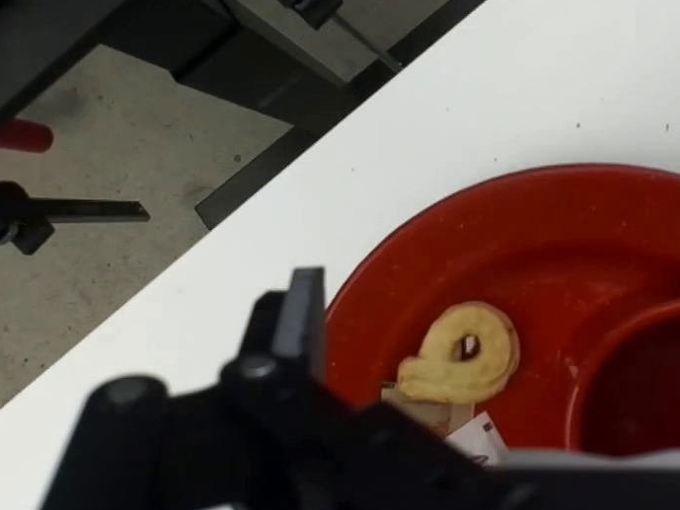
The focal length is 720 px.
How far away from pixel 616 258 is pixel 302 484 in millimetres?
243

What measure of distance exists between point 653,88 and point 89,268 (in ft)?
4.061

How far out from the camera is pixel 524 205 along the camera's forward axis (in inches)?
11.97

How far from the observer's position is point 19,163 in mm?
1405

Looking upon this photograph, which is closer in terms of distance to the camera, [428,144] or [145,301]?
[428,144]

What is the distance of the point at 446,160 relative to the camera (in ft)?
1.075

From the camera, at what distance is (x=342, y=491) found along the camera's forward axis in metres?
0.092

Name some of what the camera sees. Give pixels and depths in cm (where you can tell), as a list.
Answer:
- small red cup (658,383): 30.3 cm
- red plate (591,206): 30.0 cm
- printed white scrap (480,437): 32.8 cm
- pale ring-shaped biscuit (472,334)

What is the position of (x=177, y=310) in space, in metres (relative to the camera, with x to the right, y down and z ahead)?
(-0.080, 0.027, 0.364)

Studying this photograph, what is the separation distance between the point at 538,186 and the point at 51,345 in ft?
4.232

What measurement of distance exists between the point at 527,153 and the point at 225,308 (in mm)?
162

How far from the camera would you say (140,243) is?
1.357m

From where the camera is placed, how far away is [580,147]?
31.4cm

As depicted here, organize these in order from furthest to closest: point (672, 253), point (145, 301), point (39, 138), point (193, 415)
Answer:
1. point (39, 138)
2. point (145, 301)
3. point (672, 253)
4. point (193, 415)

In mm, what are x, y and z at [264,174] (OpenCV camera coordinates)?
(-128, -141, 1253)

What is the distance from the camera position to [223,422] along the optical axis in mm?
112

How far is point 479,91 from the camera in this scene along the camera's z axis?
322 mm

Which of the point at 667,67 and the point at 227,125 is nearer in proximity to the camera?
the point at 667,67
